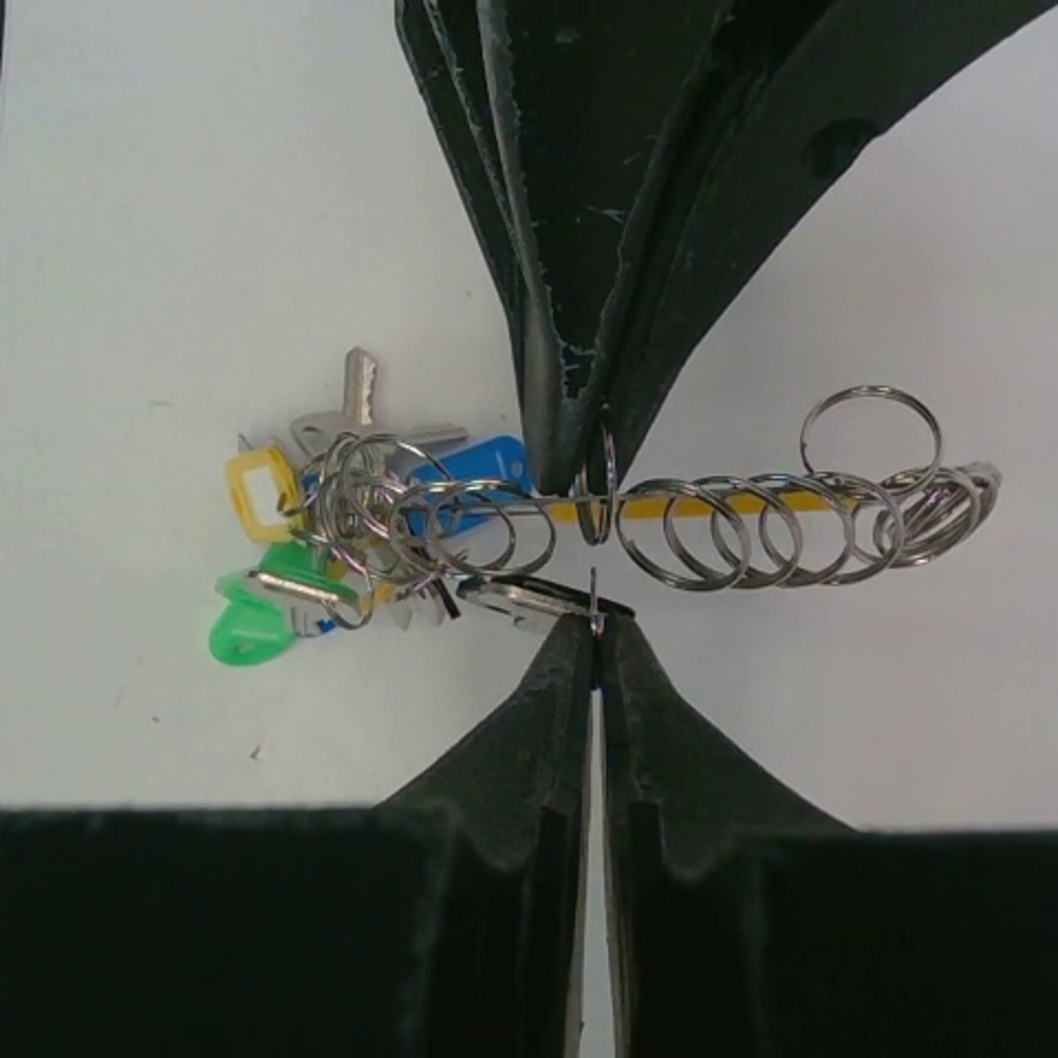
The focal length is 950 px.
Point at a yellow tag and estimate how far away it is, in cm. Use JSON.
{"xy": [263, 479], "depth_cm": 25.0}
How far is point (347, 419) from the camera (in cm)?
26.4
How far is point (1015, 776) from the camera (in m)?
0.403
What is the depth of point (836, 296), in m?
0.351
